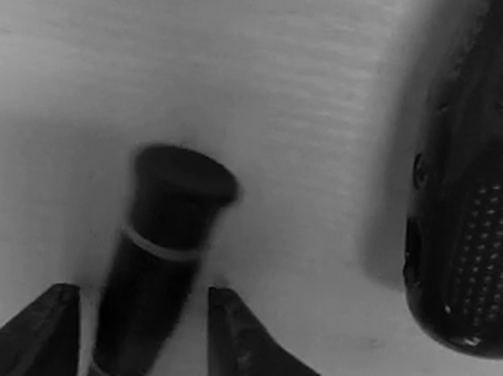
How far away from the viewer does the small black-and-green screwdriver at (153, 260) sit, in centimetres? about 13.4 cm
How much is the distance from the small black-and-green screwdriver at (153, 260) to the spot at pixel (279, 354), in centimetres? about 3.6 cm
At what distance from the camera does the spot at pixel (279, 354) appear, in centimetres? about 10.8 cm
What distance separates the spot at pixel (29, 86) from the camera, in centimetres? about 12.7 cm
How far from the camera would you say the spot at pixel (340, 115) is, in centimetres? about 13.1 cm
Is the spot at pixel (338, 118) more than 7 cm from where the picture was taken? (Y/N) Y
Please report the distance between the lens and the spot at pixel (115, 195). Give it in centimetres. about 13.7 cm
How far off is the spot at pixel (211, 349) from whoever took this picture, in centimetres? about 14.1 cm
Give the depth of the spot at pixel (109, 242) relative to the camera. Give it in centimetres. about 14.2 cm
